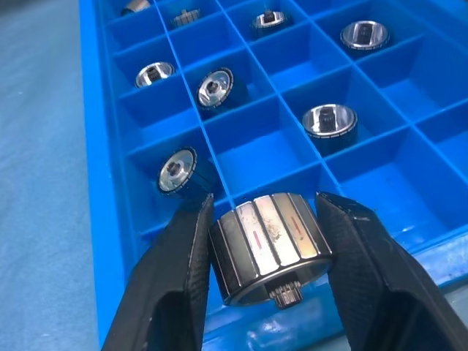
Operator: With respect to the shared steel tray at (405, 168), where is the ribbed silver metal roller in depth from the camera: farther or closer?
Robot: Closer.
Operator: Would the ribbed silver metal roller turn out too wide for fingers spreading to 2 inches? (Y/N)
Robot: N.
Operator: The direction from the ribbed silver metal roller to the shared steel tray at (405, 168) in the image: down or up?
Robot: Up.
Operator: Horizontally in the image, is the shared steel tray at (405, 168) on the left or the right of the ribbed silver metal roller?
Robot: Right.
